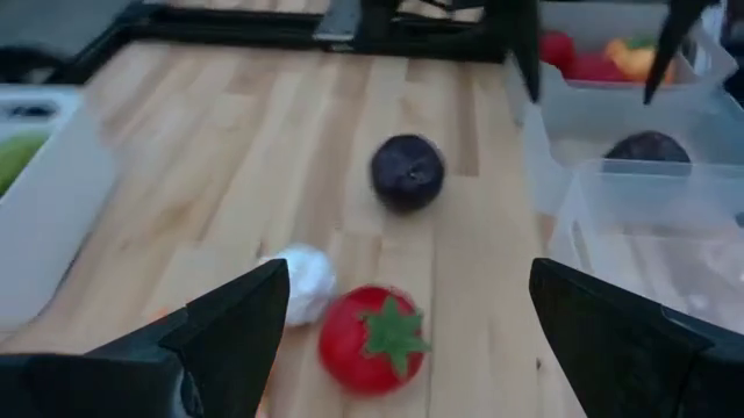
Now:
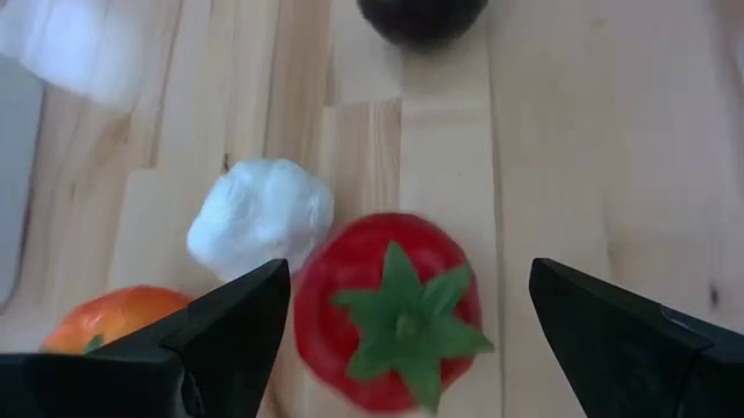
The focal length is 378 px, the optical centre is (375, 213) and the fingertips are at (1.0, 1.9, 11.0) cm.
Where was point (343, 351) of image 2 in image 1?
[359, 341]
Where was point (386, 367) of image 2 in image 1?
[382, 350]
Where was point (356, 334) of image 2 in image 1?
[366, 334]
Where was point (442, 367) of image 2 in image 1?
[408, 358]
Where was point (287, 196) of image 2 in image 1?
[322, 270]
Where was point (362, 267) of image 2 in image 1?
[370, 304]
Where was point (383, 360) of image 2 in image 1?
[380, 347]
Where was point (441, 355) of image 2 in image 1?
[409, 350]
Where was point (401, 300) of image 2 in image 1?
[389, 322]
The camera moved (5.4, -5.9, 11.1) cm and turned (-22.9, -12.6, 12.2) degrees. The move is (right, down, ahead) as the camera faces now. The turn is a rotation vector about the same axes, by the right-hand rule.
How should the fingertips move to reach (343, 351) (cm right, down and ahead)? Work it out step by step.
In image 1: (359, 341)
Lens distortion: small
Without the rotation = (359, 341) rotated by (22.9, 12.6, -12.2) degrees = (453, 178)
Parallax in y = 178 - 351 = -173 px
Pixels from centre = 178 - 213 = -35 px
Depth = (focal length × move down - pixels from centre × move ahead) / parallax = (378 × (-5.9) - (-35) × 11.1) / (-173) = (-2230.2 - (-388.5)) / (-173) = -1841.7 / (-173) = 10.6 cm
Right of the camera = (x - centre x) × depth / focal length = (343 - 375) × 10.6 / 378 = -0.9 cm
Down from the camera = (y - centre y) × depth / focal length = (351 - 213) × 10.6 / 378 = 3.9 cm
Offset = (right, down, depth) - fingertips = (-0.9, 3.9, 10.6) - (1.0, 1.9, 11.0) = (-1.9, 2.0, -0.4) cm
Between the fingers? maybe
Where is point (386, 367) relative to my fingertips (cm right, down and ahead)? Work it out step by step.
In image 1: (382, 350)
Lens distortion: small
Without the rotation = (382, 350) rotated by (22.9, 12.6, -12.2) degrees = (477, 182)
Parallax in y = 182 - 367 = -185 px
Pixels from centre = 182 - 213 = -31 px
Depth = (focal length × move down - pixels from centre × move ahead) / parallax = (378 × (-5.9) - (-31) × 11.1) / (-185) = (-2230.2 - (-344.1)) / (-185) = -1886.1 / (-185) = 10.2 cm
Right of the camera = (x - centre x) × depth / focal length = (386 - 375) × 10.2 / 378 = 0.3 cm
Down from the camera = (y - centre y) × depth / focal length = (367 - 213) × 10.2 / 378 = 4.2 cm
Offset = (right, down, depth) - fingertips = (0.3, 4.2, 10.2) - (1.0, 1.9, 11.0) = (-0.7, 2.3, -0.8) cm
Between the fingers? no
